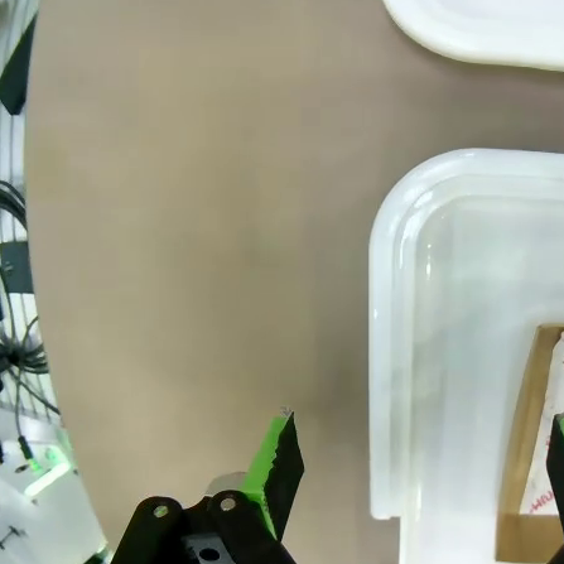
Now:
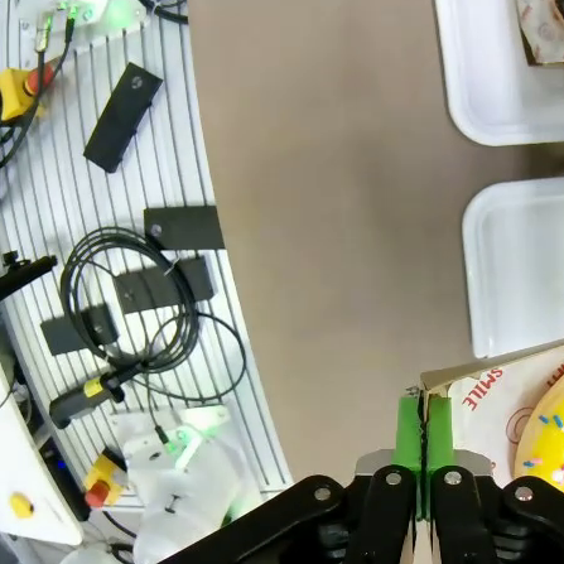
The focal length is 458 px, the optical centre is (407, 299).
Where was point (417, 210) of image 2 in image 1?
[294, 194]
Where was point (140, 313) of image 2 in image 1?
[21, 295]
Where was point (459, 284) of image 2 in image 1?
[367, 365]
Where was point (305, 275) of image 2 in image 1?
[108, 288]
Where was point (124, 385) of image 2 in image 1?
[5, 374]
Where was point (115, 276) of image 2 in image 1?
[2, 244]
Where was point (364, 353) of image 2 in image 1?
[191, 444]
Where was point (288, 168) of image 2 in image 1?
[105, 98]
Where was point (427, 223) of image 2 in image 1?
[311, 226]
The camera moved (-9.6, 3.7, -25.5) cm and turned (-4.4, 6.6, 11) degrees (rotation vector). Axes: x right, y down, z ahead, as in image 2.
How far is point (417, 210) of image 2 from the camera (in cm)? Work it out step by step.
In image 1: (294, 194)
Lens distortion: small
Corrected for the turn = (294, 194) rotated by (4.4, -6.6, -11) degrees = (211, 182)
Shift in x = 211 - 417 = -206 px
Pixels from centre = 211 - 407 = -196 px
Depth = (focal length * move right - pixels from centre * move ahead) / shift = (458 * (-9.6) - (-196) * (-25.5)) / (-206) = (-4396.8 - 4998) / (-206) = -9394.8 / (-206) = 45.6 cm
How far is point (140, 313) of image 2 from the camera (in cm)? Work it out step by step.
In image 1: (21, 295)
Lens distortion: too large to triangulate
Depth by eye: about 60.6 cm
